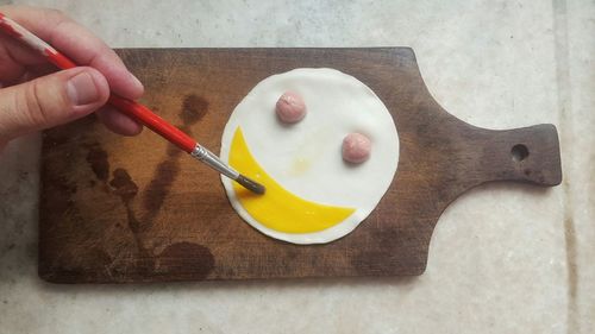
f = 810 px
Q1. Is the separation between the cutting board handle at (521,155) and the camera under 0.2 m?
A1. No

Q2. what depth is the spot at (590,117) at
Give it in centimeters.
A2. Its depth is about 48.4 cm.

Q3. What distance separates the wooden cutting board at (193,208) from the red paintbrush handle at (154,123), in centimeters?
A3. It's about 6.1 cm.

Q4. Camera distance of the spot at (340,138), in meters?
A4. 0.457 m from the camera.

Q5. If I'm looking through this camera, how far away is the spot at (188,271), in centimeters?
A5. Approximately 44.2 cm.

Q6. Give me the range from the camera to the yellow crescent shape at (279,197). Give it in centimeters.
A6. The depth is 45.1 cm.

